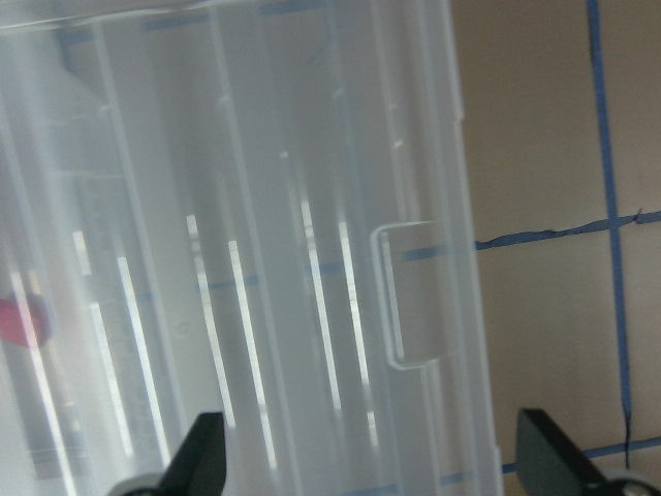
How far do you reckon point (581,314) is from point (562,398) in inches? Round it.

3

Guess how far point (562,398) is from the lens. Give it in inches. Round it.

19

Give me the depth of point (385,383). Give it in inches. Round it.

18

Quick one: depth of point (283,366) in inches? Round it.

18

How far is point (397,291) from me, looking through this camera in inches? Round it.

18

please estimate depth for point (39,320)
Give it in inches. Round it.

17

